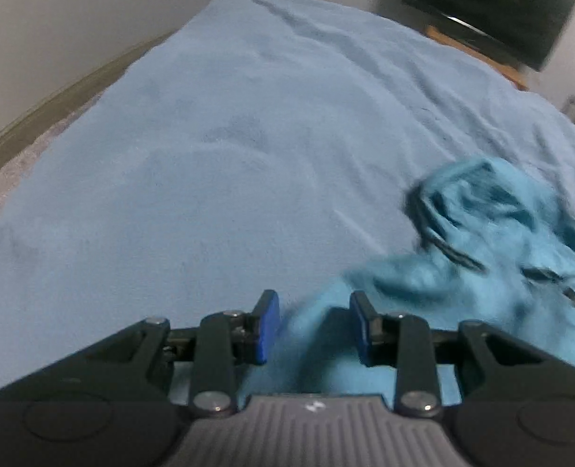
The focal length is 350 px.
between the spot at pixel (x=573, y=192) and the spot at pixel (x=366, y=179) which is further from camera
The spot at pixel (x=573, y=192) lies farther out.

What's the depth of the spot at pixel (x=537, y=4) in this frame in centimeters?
The depth is 105.9 centimetres.

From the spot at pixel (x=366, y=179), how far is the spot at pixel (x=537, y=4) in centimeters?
They're about 158.3 centimetres apart.

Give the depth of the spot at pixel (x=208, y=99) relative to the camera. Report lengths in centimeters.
About 41.8 centimetres from the camera.

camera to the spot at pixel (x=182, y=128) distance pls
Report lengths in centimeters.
37.1 centimetres or so.

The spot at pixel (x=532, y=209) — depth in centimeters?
Approximately 41.2 centimetres.

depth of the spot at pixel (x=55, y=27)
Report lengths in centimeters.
Estimated at 102.9 centimetres.

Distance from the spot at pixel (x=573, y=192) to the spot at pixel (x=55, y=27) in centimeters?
Somewhere around 177.1 centimetres.

